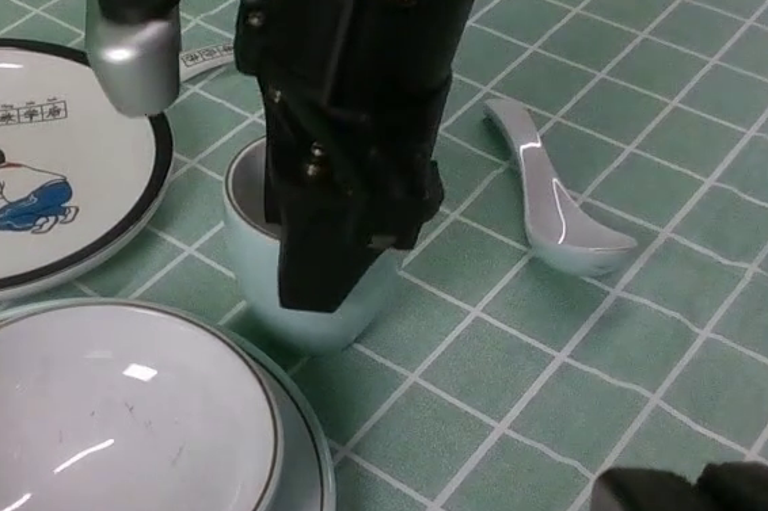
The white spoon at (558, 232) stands 1.8 cm high.
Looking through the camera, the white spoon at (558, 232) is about 53.4 cm away.
